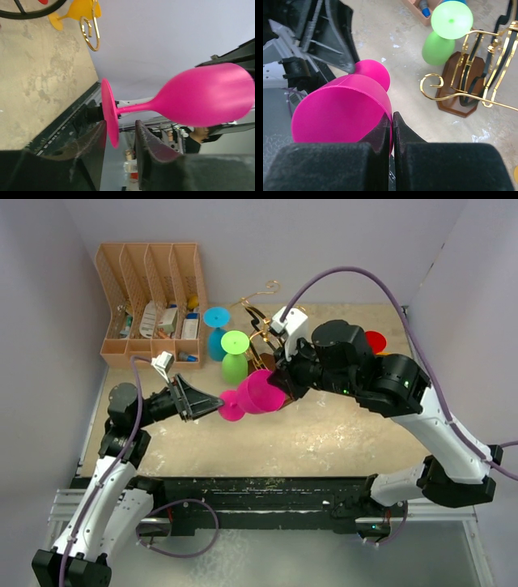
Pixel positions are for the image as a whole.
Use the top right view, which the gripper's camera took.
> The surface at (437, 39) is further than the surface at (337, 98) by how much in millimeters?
Close to 192 mm.
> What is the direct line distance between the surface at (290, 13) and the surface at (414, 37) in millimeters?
The distance is about 428 mm.
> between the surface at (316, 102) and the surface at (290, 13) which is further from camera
The surface at (290, 13) lies farther out.
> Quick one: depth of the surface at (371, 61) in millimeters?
The camera is 270 mm from the surface at (371, 61).
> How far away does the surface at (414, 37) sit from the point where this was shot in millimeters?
About 583 mm.
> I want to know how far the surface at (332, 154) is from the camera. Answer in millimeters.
The depth is 33 mm.
